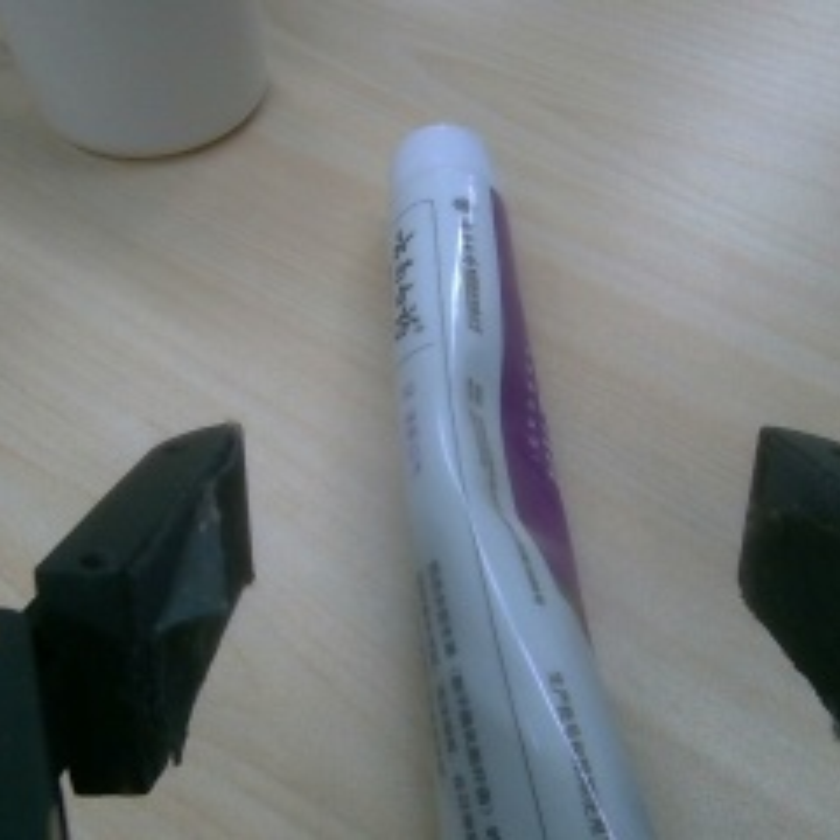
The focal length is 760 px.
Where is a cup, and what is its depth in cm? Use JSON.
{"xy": [141, 68], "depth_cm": 20.2}
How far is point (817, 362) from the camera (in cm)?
18.2
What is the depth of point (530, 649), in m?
0.108
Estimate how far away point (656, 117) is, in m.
0.238
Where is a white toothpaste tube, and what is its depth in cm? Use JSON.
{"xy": [533, 761], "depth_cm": 10.1}
